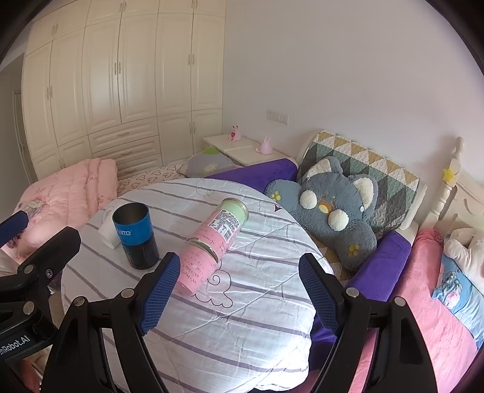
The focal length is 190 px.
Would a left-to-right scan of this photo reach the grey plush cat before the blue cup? no
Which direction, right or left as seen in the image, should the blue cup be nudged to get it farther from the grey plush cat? left
